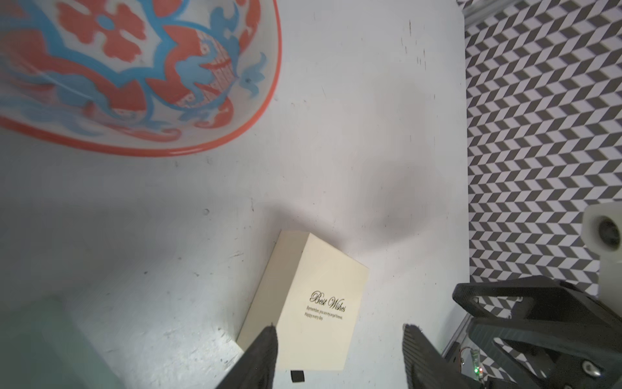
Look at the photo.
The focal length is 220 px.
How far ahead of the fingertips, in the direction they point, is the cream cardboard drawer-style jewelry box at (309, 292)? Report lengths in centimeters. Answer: I'd say 4.7 centimeters.
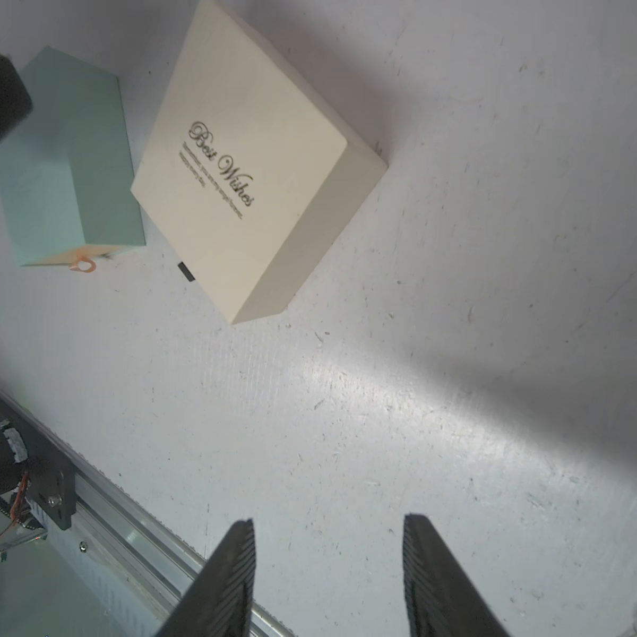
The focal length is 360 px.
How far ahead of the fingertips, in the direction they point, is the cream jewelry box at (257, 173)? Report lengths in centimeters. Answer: I'd say 7.2 centimeters.
